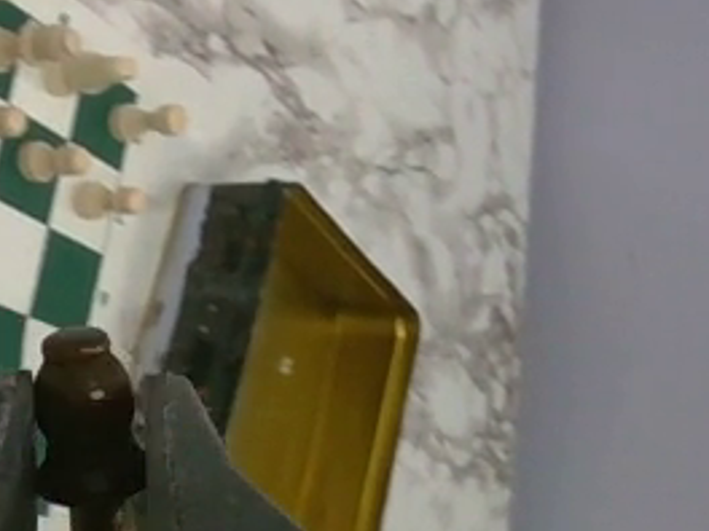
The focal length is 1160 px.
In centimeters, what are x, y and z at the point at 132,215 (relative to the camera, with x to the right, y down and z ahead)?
(-9.8, -2.2, 50.0)

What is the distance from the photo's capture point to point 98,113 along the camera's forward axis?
477mm

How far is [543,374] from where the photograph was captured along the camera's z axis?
39.49 inches

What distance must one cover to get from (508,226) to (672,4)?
23.3 centimetres

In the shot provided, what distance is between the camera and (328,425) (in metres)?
0.643

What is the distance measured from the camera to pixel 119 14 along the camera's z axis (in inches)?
19.35

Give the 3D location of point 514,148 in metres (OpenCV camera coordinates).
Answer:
(0.121, -0.093, 0.957)

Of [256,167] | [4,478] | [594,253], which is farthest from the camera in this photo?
[594,253]

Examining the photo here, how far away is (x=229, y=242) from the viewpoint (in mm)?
511

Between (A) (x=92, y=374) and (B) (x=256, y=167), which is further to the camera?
(B) (x=256, y=167)

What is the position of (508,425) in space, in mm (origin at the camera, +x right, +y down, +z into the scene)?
(117, 126, 958)

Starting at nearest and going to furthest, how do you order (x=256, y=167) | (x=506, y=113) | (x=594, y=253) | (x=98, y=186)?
1. (x=98, y=186)
2. (x=256, y=167)
3. (x=506, y=113)
4. (x=594, y=253)

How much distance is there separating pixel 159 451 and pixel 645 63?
0.940 m

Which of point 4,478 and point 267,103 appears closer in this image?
point 4,478

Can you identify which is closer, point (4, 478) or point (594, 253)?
point (4, 478)

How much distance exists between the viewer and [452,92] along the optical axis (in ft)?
2.749

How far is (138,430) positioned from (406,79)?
64.3 cm

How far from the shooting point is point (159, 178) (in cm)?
51.9

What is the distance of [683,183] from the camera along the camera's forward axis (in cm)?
97.4

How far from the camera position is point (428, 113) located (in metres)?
0.799

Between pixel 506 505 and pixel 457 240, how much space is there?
236mm

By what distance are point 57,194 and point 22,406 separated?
34.3 cm

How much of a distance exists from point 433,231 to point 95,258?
0.368 m
